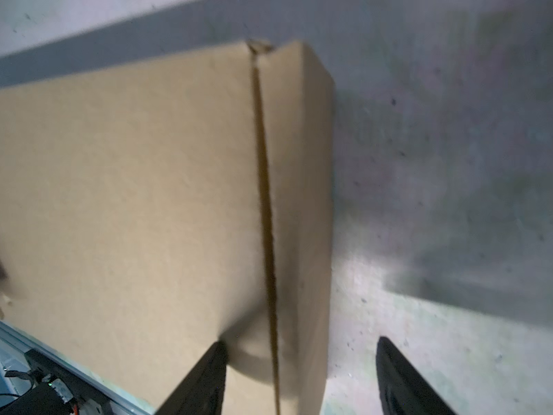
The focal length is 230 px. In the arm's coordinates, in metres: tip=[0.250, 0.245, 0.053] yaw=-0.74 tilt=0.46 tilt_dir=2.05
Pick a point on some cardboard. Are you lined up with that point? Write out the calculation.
Cardboard: pixel (146, 177)
Going straight down, the gripper lands at: (295, 351)
Error right in the picture ≈ -0.052 m
Error up in the picture ≈ 0.064 m
Picture right, in the arm's axes = (cos(yaw), sin(yaw)) = (cos(-0.74), sin(-0.74)) = (0.738, -0.674)
Picture up, in the arm's axes = (-sin(yaw), cos(yaw)) = (0.674, 0.738)
Move = error right × picture right + error up × picture up = -0.052 × (0.738, -0.674) + 0.064 × (0.674, 0.738) = (0.005, 0.082) m
Goal = tip + move = (0.250, 0.245) + (0.005, 0.082) = (0.255, 0.327) m
Distance to move = √(0.005² + 0.082²) = 0.082 m
Lined up (within 0.02 m)? 0.082 ≥ 0.02, so no
